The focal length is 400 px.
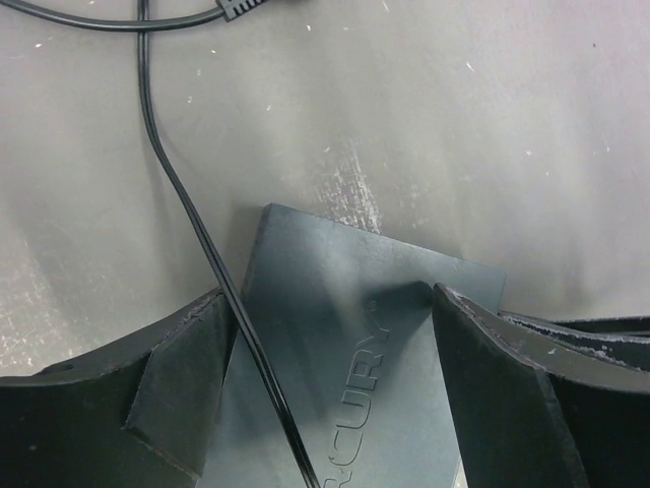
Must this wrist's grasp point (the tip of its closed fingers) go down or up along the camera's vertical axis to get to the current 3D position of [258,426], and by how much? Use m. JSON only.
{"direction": "down", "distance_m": 0.045}

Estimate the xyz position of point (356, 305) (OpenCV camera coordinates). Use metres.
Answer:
(0.010, 0.022, 0.147)

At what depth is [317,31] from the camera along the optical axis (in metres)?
0.16

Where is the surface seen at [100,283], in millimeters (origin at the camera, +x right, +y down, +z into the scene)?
(-82, 14, 140)

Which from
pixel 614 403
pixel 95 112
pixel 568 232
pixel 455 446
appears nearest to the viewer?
pixel 614 403

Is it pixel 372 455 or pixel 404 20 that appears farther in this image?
pixel 404 20

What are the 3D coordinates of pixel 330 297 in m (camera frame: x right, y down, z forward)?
(0.000, 0.019, 0.144)

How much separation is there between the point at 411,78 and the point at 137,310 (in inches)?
5.80

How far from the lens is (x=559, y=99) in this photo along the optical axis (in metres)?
0.20

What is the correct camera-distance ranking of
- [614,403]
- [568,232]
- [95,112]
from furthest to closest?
[568,232] > [95,112] > [614,403]

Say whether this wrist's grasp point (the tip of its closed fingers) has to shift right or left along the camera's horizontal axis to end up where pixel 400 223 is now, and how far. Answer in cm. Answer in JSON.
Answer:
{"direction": "right", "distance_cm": 3.0}

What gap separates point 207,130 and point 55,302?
8.1 cm

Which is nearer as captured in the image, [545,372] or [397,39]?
[545,372]

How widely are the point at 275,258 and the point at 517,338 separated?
0.08 metres

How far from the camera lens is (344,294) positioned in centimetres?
14.6

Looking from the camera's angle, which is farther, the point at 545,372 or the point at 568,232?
the point at 568,232

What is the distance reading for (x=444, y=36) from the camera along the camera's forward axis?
0.583 ft

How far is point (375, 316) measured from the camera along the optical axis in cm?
14.9

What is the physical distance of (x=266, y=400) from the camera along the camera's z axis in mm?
140

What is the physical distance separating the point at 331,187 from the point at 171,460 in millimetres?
111

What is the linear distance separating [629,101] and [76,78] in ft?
0.87

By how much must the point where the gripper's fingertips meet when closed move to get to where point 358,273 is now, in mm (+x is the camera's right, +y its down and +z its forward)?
(9, -8, -3)

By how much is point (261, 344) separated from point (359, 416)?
0.154 feet

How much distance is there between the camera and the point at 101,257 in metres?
0.14

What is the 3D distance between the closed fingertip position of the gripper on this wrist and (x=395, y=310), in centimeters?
2.5

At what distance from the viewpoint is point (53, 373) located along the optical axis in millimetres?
71

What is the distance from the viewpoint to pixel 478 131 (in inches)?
7.36
